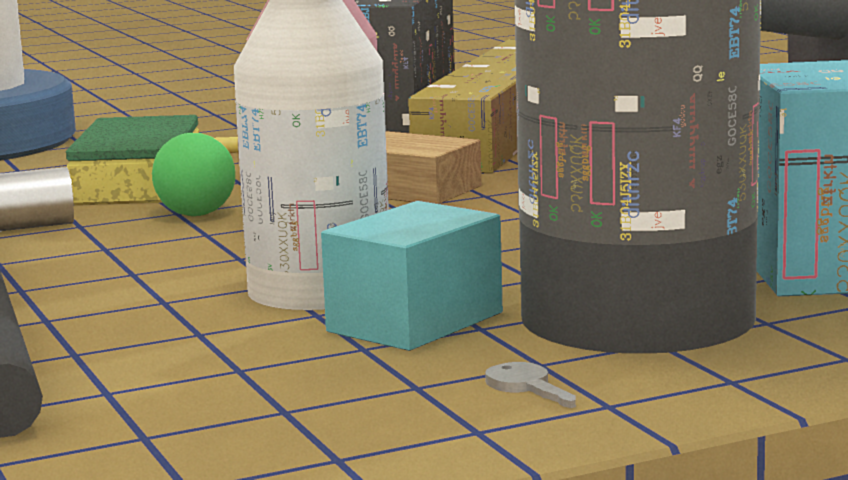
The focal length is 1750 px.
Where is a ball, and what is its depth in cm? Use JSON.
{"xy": [193, 174], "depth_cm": 81.8}
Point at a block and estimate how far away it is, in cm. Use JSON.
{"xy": [412, 274], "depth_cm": 62.7}
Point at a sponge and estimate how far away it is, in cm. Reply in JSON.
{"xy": [121, 158], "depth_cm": 86.2}
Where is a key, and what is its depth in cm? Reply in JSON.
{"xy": [527, 381], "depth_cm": 58.7}
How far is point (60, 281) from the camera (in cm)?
73.8
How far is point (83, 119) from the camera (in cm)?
109.4
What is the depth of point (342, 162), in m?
0.674
